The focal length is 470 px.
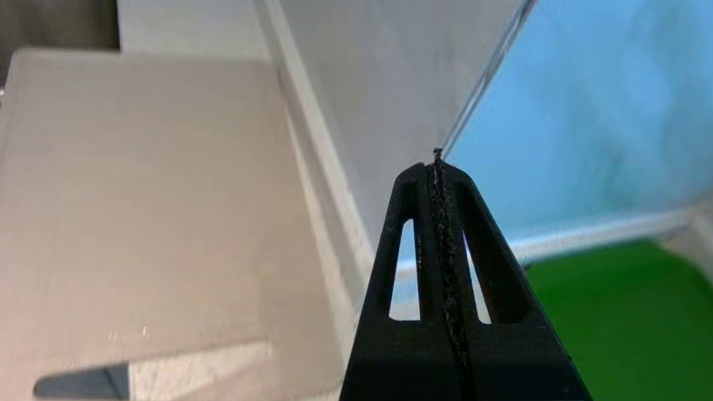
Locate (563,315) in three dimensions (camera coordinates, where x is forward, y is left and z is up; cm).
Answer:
(41.8, -19.1, -10.6)

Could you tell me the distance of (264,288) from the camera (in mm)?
362

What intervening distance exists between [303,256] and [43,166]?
0.703 ft

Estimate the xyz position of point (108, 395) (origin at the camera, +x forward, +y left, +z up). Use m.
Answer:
(0.302, 0.154, -0.122)

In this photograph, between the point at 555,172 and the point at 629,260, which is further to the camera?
the point at 629,260

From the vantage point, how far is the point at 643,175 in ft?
1.319

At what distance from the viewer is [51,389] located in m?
0.296

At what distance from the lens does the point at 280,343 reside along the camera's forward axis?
0.341 m

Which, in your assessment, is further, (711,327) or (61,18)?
(61,18)

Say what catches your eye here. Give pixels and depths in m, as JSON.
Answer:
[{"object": "cutting board", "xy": [132, 222], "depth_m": 0.370}]

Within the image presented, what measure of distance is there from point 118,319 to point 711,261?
0.581m

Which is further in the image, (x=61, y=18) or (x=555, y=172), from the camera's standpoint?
(x=61, y=18)

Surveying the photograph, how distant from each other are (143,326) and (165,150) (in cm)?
15.9

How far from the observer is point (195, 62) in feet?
1.614

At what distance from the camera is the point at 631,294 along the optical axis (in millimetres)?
452

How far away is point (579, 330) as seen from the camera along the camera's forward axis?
41.3 centimetres

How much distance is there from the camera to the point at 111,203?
375mm
